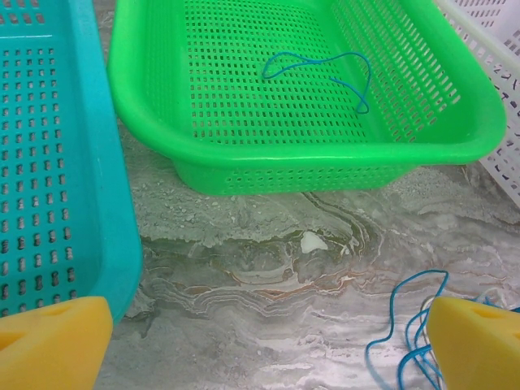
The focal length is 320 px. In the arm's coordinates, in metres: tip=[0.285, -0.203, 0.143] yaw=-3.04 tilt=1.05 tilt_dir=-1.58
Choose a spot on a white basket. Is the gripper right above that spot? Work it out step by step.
White basket: pixel (493, 40)
Spot straight below the gripper: (227, 364)
Error right in the image ~ 0.188 m
Error up in the image ~ 0.227 m
Image right, in the arm's axes = (cos(yaw), sin(yaw)) = (cos(-3.04), sin(-3.04)) = (-0.995, -0.101)
Image up, in the arm's axes = (-sin(yaw), cos(yaw)) = (0.101, -0.995)
Move = error right * image right + error up * image up = 0.188 * (-0.995, -0.101) + 0.227 * (0.101, -0.995) = (-0.164, -0.245) m
Goal = tip + move = (0.285, -0.203) + (-0.164, -0.245) = (0.121, -0.448) m
Distance to move = sqrt((-0.164)**2 + (-0.245)**2) = 0.295 m
Lined up (within 0.02 m)? 0.295 >= 0.02, so no
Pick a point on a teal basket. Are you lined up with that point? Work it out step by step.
Teal basket: pixel (71, 245)
Spot straight below the gripper: (227, 364)
Error right in the image ~ -0.111 m
Error up in the image ~ 0.067 m
Image right, in the arm's axes = (cos(yaw), sin(yaw)) = (cos(-3.04), sin(-3.04)) = (-0.995, -0.101)
Image up, in the arm's axes = (-sin(yaw), cos(yaw)) = (0.101, -0.995)
Move = error right * image right + error up * image up = -0.111 * (-0.995, -0.101) + 0.067 * (0.101, -0.995) = (0.117, -0.055) m
Goal = tip + move = (0.285, -0.203) + (0.117, -0.055) = (0.402, -0.258) m
Distance to move = sqrt(0.117**2 + (-0.055)**2) = 0.129 m
Lined up (within 0.02 m)? 0.129 >= 0.02, so no
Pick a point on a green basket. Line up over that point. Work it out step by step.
Green basket: pixel (239, 132)
Spot straight below the gripper: (227, 364)
Error right in the image ~ -0.004 m
Error up in the image ~ 0.188 m
Image right, in the arm's axes = (cos(yaw), sin(yaw)) = (cos(-3.04), sin(-3.04)) = (-0.995, -0.101)
Image up, in the arm's axes = (-sin(yaw), cos(yaw)) = (0.101, -0.995)
Move = error right * image right + error up * image up = -0.004 * (-0.995, -0.101) + 0.188 * (0.101, -0.995) = (0.023, -0.187) m
Goal = tip + move = (0.285, -0.203) + (0.023, -0.187) = (0.308, -0.390) m
Distance to move = sqrt(0.023**2 + (-0.187)**2) = 0.188 m
Already lined up (within 0.02 m)? 0.188 >= 0.02, so no
